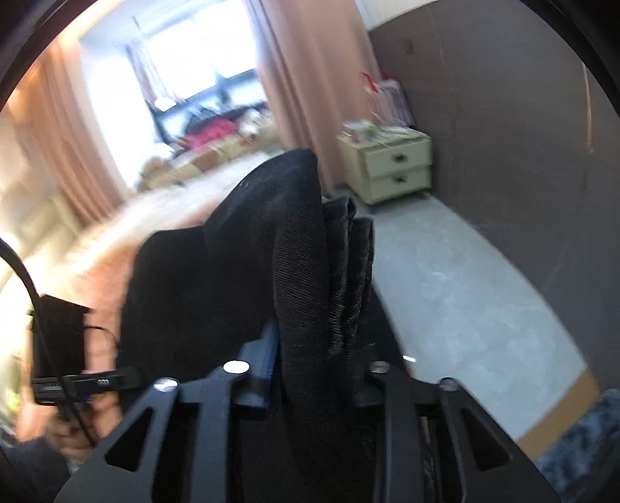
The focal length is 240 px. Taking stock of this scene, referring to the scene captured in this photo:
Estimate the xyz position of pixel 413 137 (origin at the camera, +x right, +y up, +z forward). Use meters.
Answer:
(0.566, 0.674, 1.087)

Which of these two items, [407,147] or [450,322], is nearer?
[450,322]

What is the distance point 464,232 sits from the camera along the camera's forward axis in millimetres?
1008

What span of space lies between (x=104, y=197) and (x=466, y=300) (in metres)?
2.199

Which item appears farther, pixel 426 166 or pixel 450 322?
pixel 426 166

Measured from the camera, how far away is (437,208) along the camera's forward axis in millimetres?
1210

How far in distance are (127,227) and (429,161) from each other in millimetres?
1662

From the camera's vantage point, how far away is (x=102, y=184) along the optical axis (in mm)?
1251

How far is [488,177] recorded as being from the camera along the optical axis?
750 millimetres

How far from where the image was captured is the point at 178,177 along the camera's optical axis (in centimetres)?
150.7

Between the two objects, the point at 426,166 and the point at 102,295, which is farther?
the point at 426,166

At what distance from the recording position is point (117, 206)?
4.615 feet

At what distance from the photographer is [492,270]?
2.611ft

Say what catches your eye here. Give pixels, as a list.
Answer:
- cream nightstand (388, 170)

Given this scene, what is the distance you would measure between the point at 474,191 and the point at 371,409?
115.0 centimetres

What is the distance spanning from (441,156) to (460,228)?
37.2cm

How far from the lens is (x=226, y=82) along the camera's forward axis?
6.126 ft

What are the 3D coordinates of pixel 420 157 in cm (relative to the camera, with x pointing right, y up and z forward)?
(61.5, 57.7, 113.7)
